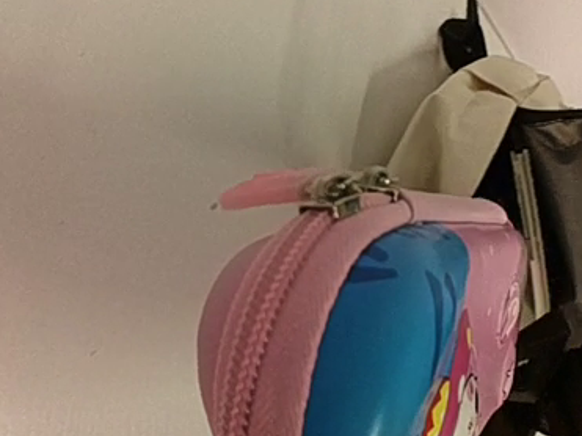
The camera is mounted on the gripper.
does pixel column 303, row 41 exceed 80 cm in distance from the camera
No.
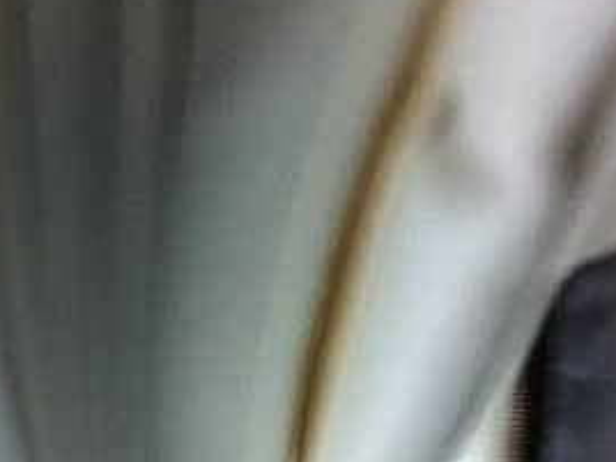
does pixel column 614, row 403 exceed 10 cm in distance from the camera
Yes.
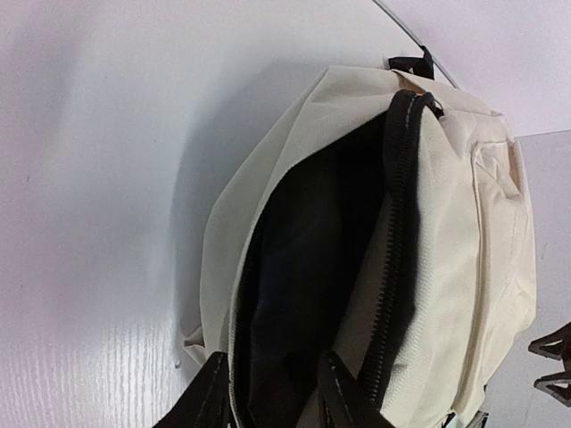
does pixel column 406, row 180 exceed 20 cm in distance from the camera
No.
